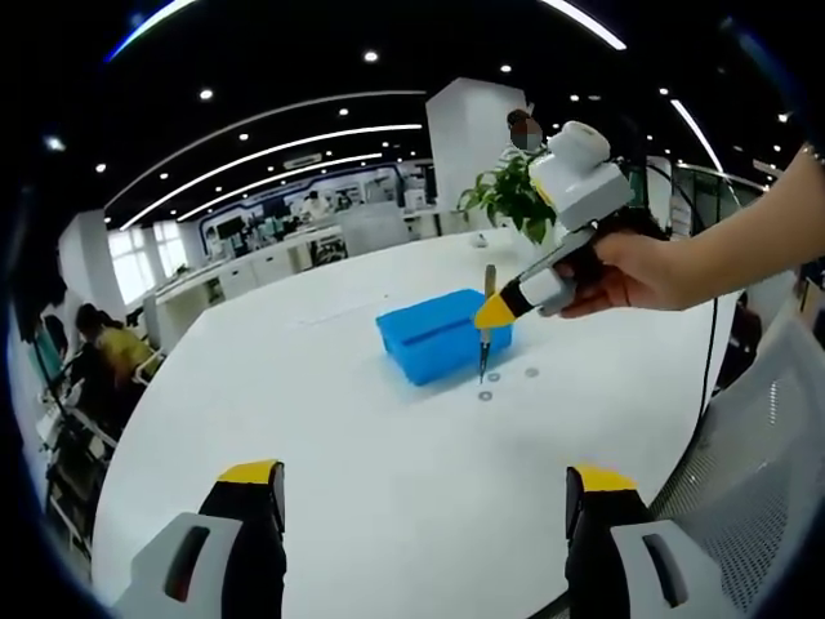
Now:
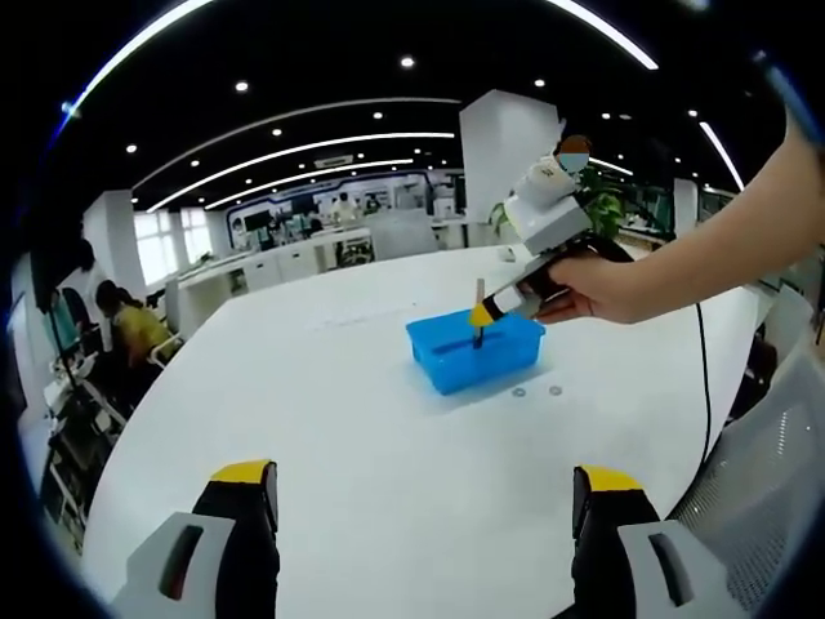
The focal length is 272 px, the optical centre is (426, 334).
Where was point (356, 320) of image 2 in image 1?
[330, 318]
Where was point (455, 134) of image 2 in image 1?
[423, 125]
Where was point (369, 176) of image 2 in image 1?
[339, 173]
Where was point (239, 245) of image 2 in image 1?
[213, 254]
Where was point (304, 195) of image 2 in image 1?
[275, 197]
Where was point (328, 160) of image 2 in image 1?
[296, 160]
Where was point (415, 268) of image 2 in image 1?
[387, 261]
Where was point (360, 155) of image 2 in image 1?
[328, 153]
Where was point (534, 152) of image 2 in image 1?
[503, 137]
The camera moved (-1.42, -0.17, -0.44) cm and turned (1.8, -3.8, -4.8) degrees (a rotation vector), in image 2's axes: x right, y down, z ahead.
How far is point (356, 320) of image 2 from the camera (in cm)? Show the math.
Same point in image 1: (330, 318)
Lens distortion: small
Corrected for the turn = (330, 318) rotated by (-1.8, 3.8, 4.8) degrees = (351, 320)
Disparity in x = 351 - 356 = -5 px, too small to triangulate
Depth by eye ≈ 56.9 cm
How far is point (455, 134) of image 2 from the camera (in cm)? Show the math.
Same point in image 1: (423, 125)
Lens distortion: too large to triangulate
Depth by eye ≈ 384.3 cm
